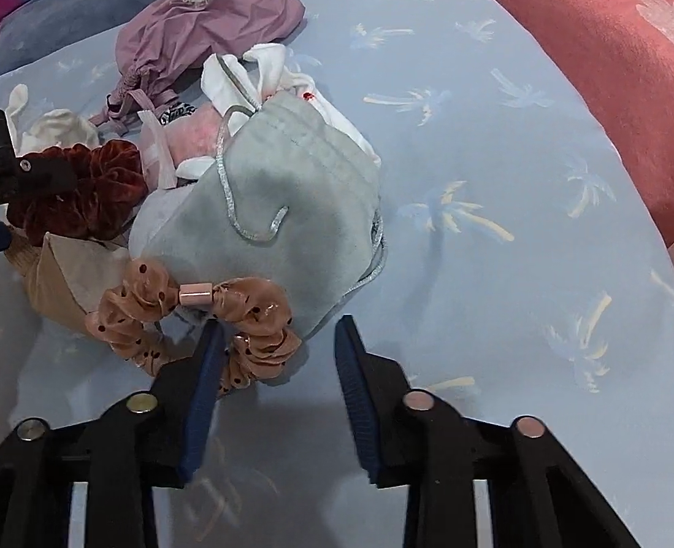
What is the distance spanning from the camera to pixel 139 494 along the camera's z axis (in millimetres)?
51

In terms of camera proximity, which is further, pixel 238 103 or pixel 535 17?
pixel 535 17

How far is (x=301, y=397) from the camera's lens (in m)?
0.147

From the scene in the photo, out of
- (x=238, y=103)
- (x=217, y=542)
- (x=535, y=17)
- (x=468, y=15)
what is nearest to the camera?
(x=217, y=542)

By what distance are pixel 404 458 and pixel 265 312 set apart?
0.215ft

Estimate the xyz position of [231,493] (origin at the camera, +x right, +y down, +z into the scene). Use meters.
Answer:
(-0.038, 0.089, 0.129)

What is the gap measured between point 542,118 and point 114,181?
10.35 inches

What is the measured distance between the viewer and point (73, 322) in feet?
0.461

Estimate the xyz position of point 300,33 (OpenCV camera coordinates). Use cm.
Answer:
(-2.4, -19.3, 26.2)

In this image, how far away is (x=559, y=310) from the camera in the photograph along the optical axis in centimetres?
15.8

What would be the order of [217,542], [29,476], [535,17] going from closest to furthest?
[29,476]
[217,542]
[535,17]

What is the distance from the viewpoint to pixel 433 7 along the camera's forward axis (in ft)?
0.921

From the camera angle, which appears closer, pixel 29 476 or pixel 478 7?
pixel 29 476

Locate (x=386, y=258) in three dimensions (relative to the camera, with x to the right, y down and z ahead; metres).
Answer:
(0.023, -0.007, 0.173)

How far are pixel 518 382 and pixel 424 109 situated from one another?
16.4 centimetres

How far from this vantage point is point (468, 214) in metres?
0.182

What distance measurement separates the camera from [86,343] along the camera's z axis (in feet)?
0.517

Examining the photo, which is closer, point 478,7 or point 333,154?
point 333,154

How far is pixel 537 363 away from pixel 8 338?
0.908 ft

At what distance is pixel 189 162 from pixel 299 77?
87 millimetres

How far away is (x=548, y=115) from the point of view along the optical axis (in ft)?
0.701

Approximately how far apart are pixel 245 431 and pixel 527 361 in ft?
0.399

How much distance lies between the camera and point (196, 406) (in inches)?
3.19
